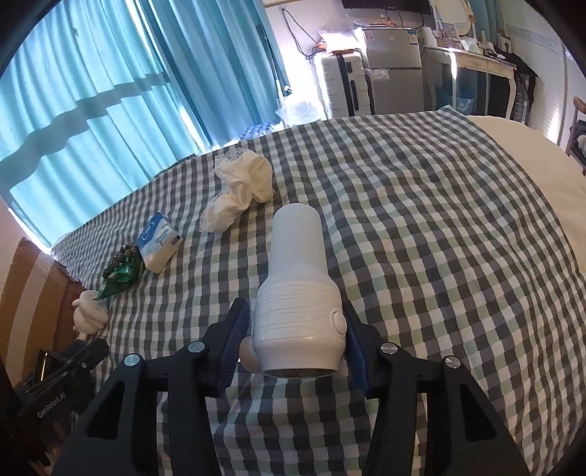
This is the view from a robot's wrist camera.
- I'd like the distance from the camera to the spot at [278, 184].
- 23.9 cm.
- I'd like the distance from the camera to the spot at [407, 100].
- 112.2 cm.
- I'd like the distance from the camera to the spot at [421, 185].
- 18.6 cm.
- I'd like the distance from the camera to the spot at [151, 225].
- 23.7 cm.
- I'd like the distance from the camera to the spot at [155, 97].
- 116.4 cm.
